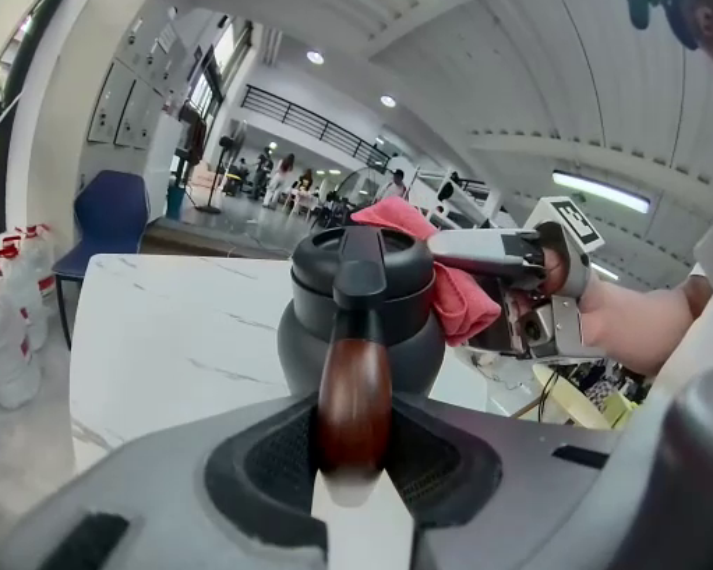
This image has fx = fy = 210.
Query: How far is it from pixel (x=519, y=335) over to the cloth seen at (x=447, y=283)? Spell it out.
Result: Four inches
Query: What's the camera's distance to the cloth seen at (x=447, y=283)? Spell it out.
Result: Six inches
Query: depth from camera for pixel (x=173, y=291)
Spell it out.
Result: Twelve inches
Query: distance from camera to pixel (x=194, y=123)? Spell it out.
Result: Eighty-five inches
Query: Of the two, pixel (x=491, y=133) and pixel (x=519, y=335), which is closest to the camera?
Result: Pixel (x=519, y=335)
